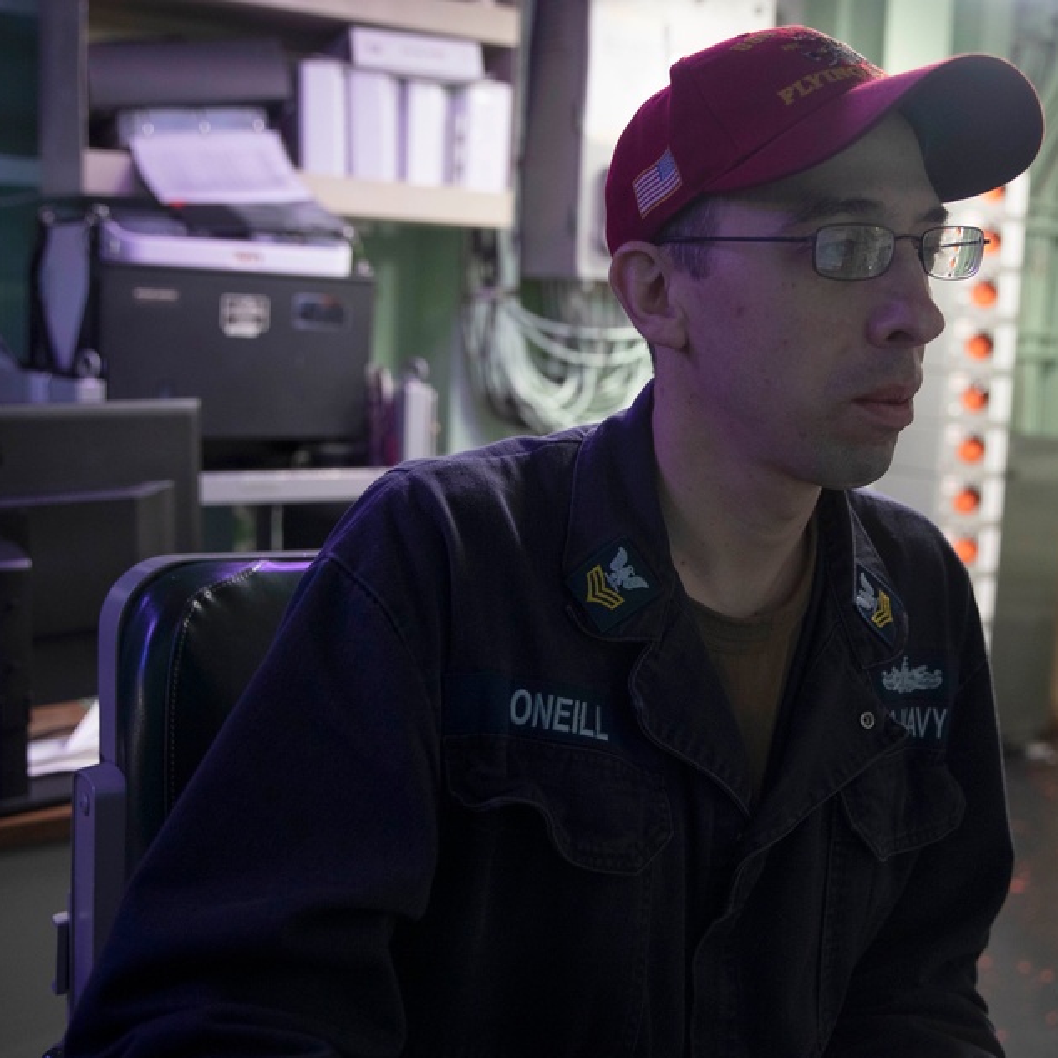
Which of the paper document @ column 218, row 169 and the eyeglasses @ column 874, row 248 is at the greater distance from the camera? The paper document
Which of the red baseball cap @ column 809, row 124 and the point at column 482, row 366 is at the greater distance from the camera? The point at column 482, row 366
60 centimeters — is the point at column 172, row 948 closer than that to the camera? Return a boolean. False
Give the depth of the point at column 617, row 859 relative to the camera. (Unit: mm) 1224 millimeters
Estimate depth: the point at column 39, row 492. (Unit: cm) 159.1 centimeters
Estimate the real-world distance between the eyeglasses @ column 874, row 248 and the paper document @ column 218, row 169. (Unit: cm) 131.5 centimeters
